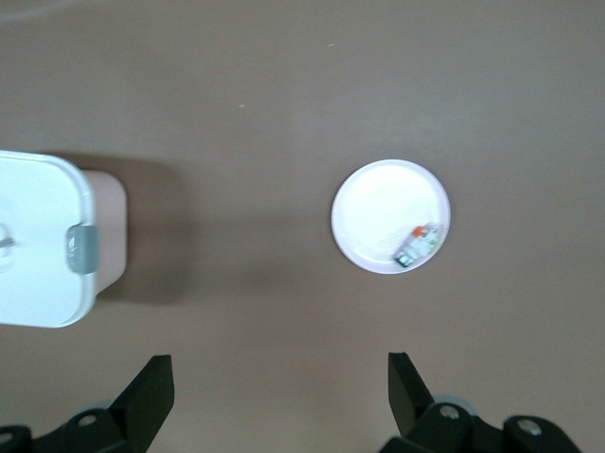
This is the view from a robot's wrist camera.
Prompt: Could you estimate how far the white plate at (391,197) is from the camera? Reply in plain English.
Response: I'd say 593 millimeters.

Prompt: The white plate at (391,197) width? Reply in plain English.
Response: The white plate at (391,197): about 188 millimeters.

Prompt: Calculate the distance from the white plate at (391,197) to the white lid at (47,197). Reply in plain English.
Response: That's roughly 493 millimeters.

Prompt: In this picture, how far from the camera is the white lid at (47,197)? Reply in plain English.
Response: Approximately 476 millimeters.

